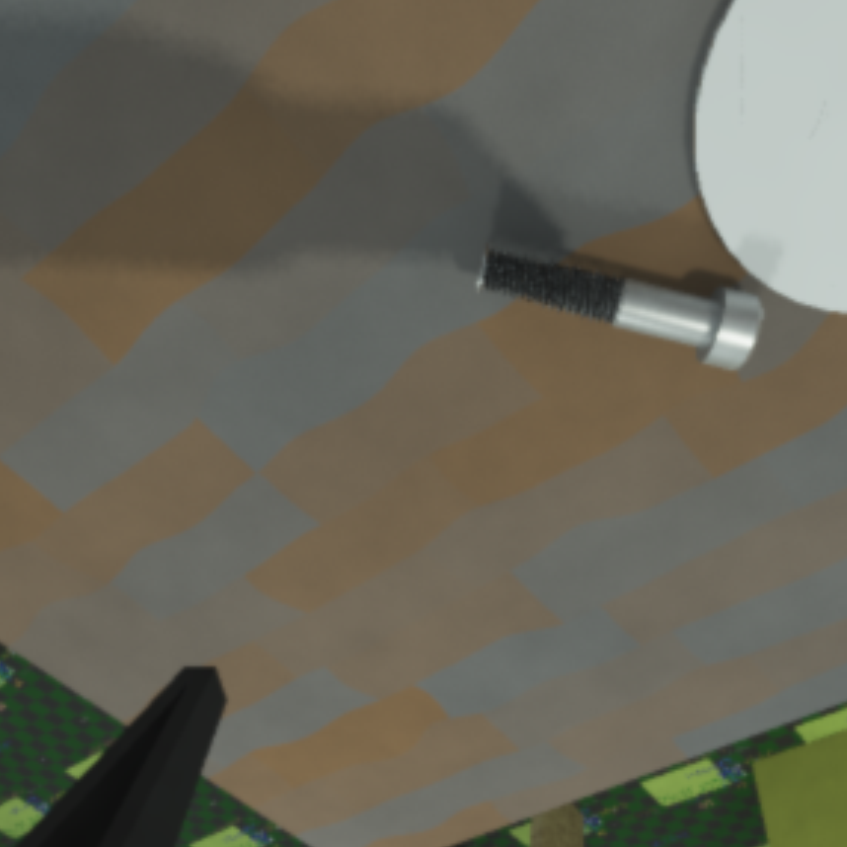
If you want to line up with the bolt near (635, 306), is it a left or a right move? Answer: right
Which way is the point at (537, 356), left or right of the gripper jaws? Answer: left
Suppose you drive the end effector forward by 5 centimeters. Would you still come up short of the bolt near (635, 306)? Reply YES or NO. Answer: YES.
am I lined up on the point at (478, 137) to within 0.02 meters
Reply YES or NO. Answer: NO.
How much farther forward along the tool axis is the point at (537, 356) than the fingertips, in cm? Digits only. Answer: 11.8
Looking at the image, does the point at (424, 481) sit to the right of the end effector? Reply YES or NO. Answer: NO.
